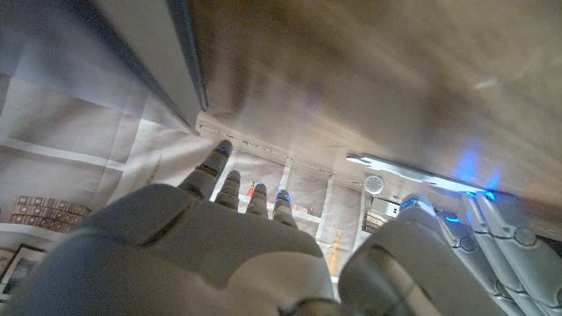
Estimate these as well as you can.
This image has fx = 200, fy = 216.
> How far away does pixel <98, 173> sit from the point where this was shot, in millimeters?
approx. 455 mm
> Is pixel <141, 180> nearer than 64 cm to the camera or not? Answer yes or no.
yes
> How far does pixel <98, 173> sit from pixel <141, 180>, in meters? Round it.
approx. 0.09 m
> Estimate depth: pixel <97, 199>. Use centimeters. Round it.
approx. 46 cm
